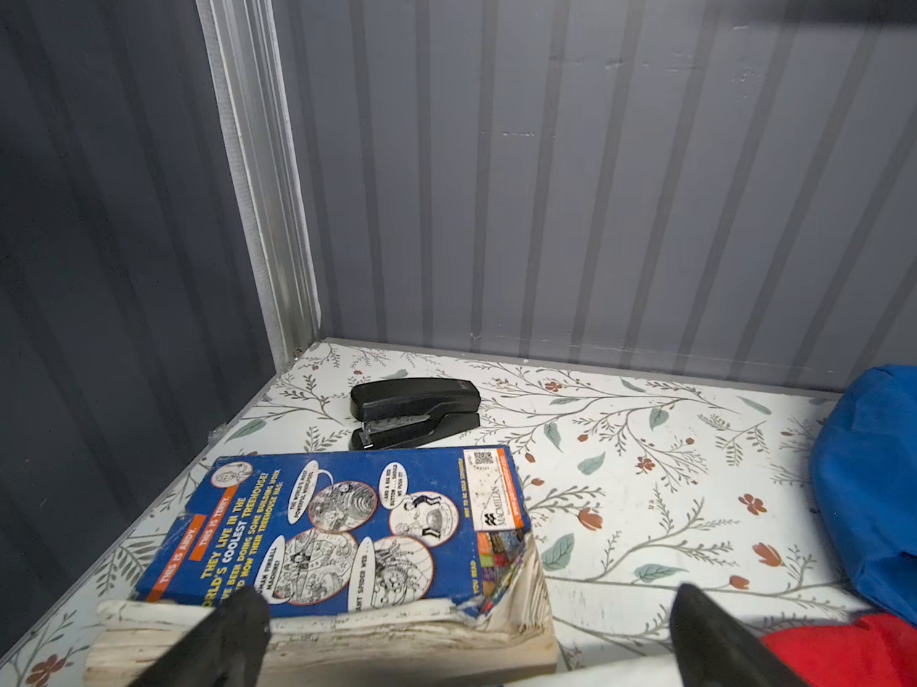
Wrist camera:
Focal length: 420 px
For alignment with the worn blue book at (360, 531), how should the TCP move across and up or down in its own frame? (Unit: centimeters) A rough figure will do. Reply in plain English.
In gripper coordinates, pointing the fingers straight at the worn blue book at (360, 531) calls for a shift of 6 cm left and 9 cm down.
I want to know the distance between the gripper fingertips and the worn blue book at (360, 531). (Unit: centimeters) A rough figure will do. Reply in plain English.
Distance from the claw tips to the worn blue book at (360, 531) is estimated at 15 cm.
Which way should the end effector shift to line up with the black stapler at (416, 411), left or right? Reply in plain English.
Relative to the gripper, the black stapler at (416, 411) is on the left.
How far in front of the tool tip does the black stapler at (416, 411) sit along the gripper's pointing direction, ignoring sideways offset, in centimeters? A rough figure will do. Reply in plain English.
The along-axis distance from the fingertips to the black stapler at (416, 411) works out to 20 cm.
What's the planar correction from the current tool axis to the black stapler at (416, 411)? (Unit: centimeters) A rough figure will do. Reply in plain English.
The sideways and vertical offset from the gripper's axis to the black stapler at (416, 411) is 4 cm left and 8 cm down.
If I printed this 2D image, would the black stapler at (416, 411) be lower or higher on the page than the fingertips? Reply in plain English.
In the 2D image, the black stapler at (416, 411) appears higher than the fingertips.
